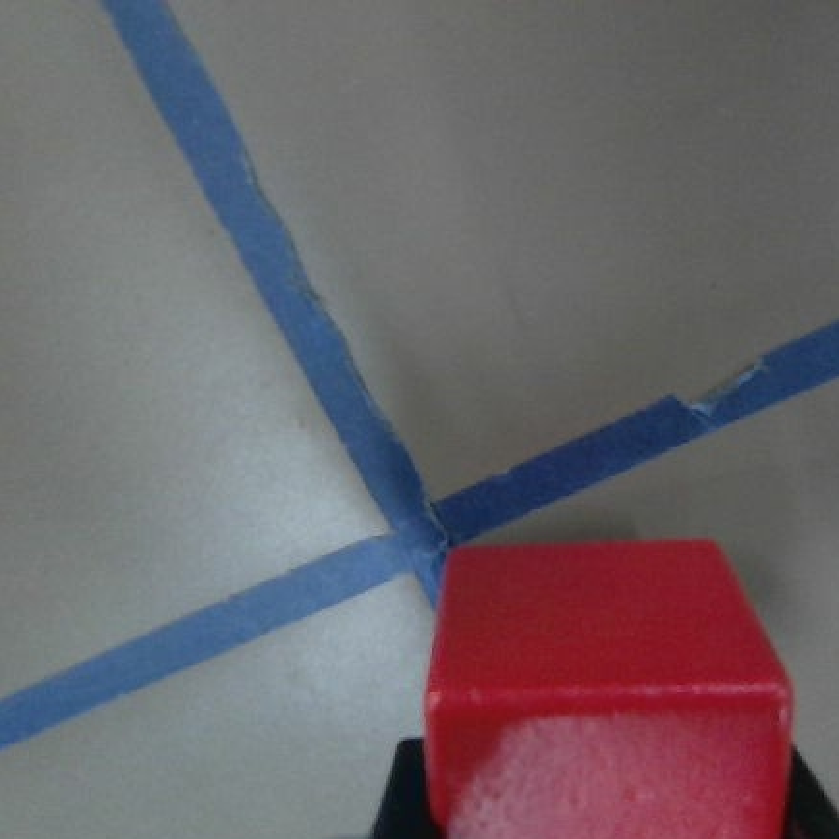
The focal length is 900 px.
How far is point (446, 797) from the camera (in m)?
0.123
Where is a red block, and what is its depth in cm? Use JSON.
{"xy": [610, 695], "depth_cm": 11.9}
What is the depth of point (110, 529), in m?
0.168
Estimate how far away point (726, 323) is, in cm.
15.9
